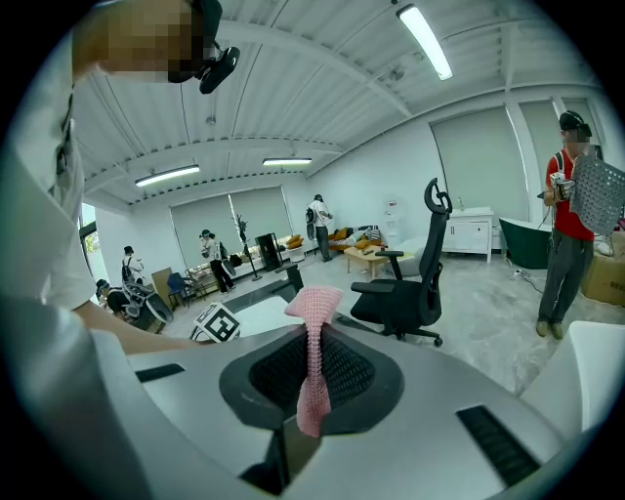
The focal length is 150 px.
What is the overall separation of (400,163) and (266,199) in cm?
381.4

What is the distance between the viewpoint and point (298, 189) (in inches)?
191.82

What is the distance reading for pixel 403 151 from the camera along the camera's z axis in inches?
97.05

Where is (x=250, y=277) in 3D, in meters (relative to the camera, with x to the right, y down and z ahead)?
(-1.877, 0.771, 4.001)

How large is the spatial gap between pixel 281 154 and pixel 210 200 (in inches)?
92.47

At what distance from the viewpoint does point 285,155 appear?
3.342m

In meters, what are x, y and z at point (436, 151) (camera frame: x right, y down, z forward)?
(2.254, -1.864, 1.993)

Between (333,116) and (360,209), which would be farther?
(360,209)

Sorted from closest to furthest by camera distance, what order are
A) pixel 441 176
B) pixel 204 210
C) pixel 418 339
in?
pixel 418 339
pixel 441 176
pixel 204 210

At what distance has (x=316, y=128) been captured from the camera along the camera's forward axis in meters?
2.424

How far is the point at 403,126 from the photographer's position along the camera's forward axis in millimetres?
2234

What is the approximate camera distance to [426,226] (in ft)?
8.454

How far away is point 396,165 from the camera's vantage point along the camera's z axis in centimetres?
268.7

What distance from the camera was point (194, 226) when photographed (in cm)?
335.5

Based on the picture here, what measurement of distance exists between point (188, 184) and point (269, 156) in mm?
2221

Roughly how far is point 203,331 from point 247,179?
4.719m

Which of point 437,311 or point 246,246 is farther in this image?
point 246,246

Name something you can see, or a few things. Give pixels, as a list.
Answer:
- cloth (314, 376)
